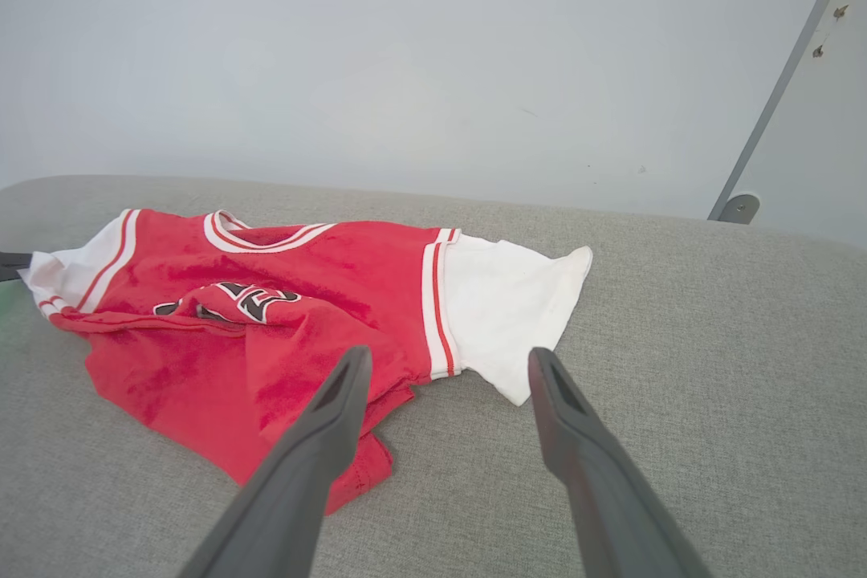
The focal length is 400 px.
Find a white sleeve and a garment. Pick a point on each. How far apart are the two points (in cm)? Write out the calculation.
White sleeve: at (510, 287), depth: about 28.9 cm
Garment: at (221, 307), depth: about 22.8 cm
Offset across the image: about 17.6 cm
Depth offset = 28.9 - 22.8 = 6.1 cm
Straight-line distance = sqrt(offset across the image^2 + depth offset^2) = sqrt(17.6^2 + 6.1^2) = 18.6 cm
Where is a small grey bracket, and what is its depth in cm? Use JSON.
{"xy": [742, 205], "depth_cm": 56.3}
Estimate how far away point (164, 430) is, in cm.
23.8
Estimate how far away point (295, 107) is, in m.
0.525
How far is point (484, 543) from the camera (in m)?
0.197
